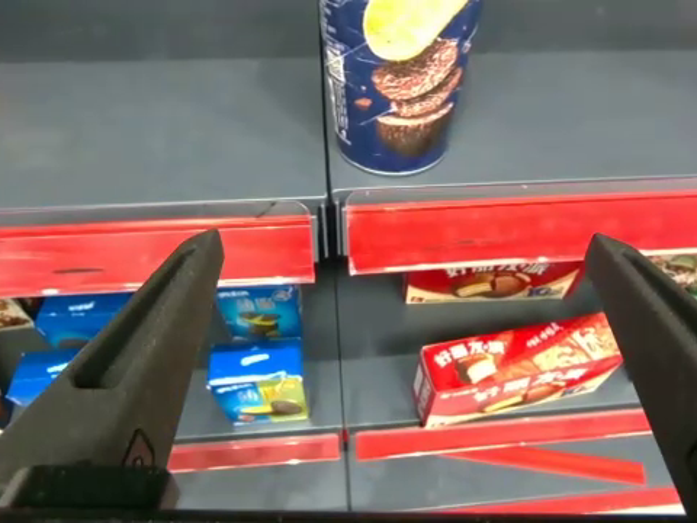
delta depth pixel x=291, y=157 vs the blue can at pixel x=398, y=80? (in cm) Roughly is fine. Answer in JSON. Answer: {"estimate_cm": 6}
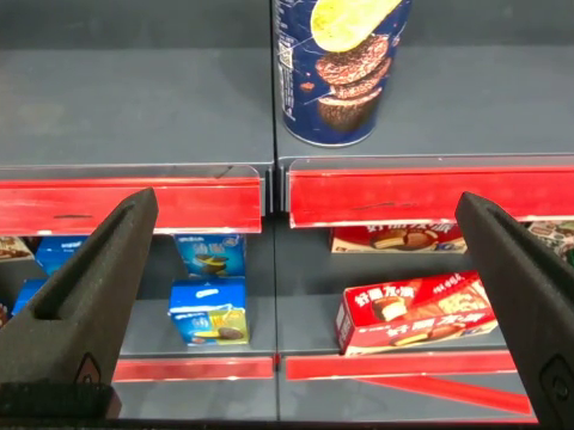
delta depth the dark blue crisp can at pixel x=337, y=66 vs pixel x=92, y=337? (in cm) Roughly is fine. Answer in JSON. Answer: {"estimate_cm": 13}
